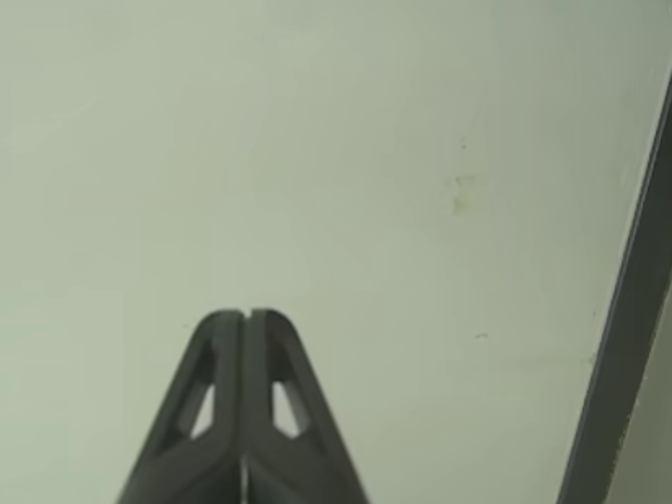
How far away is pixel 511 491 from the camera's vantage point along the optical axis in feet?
2.530

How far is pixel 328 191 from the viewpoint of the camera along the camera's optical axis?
0.604 metres

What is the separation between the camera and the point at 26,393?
0.605m

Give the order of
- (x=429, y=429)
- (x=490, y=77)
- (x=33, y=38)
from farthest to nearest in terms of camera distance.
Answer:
(x=429, y=429), (x=490, y=77), (x=33, y=38)

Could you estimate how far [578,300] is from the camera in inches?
27.61

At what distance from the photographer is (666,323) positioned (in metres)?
0.716

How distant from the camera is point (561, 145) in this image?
63.8 cm

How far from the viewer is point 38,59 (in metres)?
0.516

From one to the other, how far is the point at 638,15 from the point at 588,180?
0.125 m

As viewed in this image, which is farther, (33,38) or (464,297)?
(464,297)

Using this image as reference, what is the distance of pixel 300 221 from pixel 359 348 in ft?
0.418

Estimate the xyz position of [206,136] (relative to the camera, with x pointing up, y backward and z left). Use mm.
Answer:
(81, -564, 91)

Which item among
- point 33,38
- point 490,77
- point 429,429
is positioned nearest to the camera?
point 33,38

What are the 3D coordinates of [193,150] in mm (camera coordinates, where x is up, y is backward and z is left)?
(71, -566, 100)

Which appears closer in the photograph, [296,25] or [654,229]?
[296,25]

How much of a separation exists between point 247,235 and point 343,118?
0.364ft

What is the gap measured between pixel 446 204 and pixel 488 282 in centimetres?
8.3

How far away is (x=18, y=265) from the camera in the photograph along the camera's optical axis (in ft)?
1.851

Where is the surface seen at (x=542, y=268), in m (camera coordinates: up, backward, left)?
(-0.014, -0.679, -0.171)

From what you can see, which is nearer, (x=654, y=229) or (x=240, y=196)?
(x=240, y=196)

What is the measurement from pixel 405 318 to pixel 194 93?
251mm

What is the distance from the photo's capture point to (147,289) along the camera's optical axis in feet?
1.959

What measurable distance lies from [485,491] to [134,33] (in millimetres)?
520
